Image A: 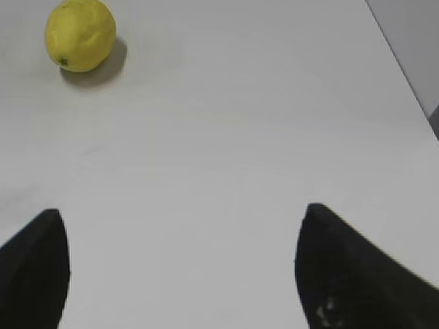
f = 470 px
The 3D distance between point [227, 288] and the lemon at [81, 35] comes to 23.4 cm.
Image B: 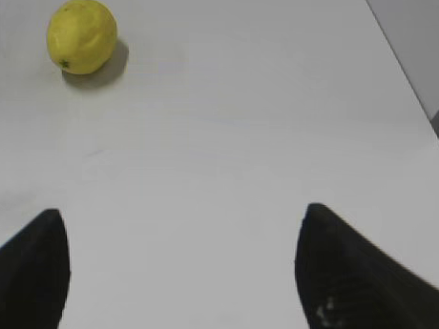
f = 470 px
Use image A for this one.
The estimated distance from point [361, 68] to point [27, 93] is 30.3 cm.
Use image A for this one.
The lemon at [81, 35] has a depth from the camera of 38.1 cm.
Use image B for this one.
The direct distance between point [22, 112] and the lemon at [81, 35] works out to 8.5 cm.
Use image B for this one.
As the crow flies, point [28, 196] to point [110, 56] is 14.6 cm.
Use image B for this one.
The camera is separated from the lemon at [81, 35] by 38.1 cm.
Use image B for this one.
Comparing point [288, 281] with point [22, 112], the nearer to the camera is point [288, 281].
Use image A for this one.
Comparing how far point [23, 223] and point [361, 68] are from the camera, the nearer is point [23, 223].
